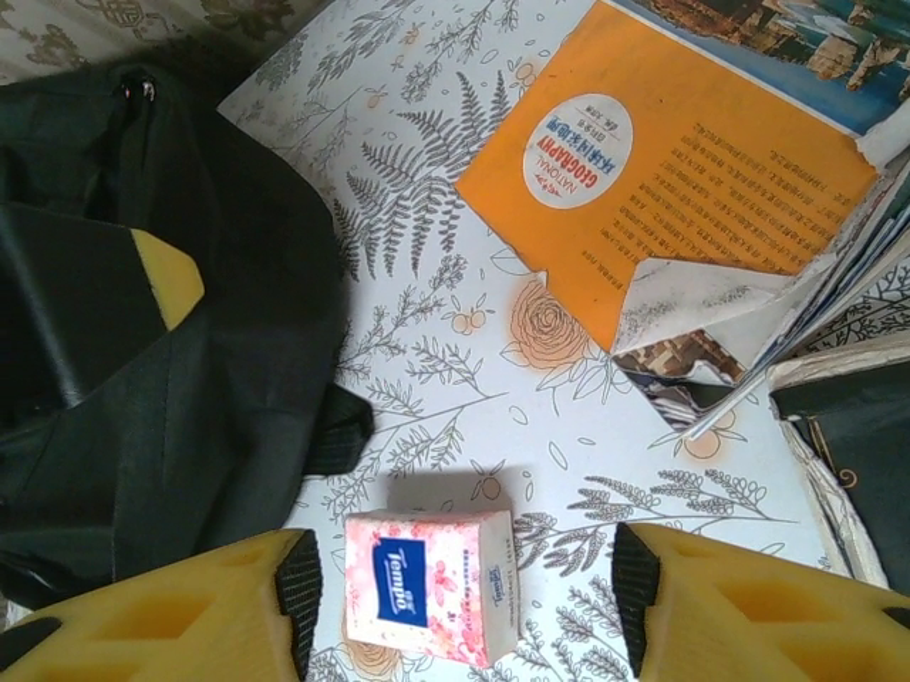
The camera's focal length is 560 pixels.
**Lateral shift needed to align the end effector with the tattered orange book located at (643, 149)? No need to be exact.**
right: 0.07 m

**Ignoring left-right and up-down, how far ahead of the fingers along the gripper's axis is the tattered orange book located at (643, 149)? No need to be exact.**
0.15 m

